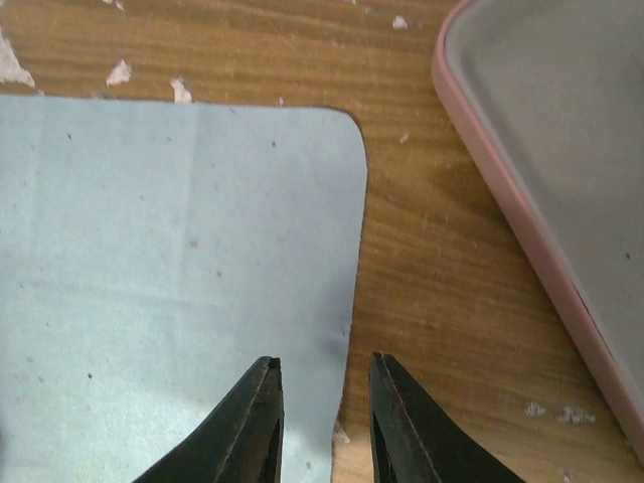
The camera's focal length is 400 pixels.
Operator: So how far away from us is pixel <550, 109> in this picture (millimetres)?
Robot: 109 millimeters.
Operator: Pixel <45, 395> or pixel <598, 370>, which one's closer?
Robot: Pixel <598, 370>.
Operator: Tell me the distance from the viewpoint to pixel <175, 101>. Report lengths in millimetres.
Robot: 125 millimeters.
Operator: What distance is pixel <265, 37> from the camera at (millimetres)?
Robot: 121 millimeters.
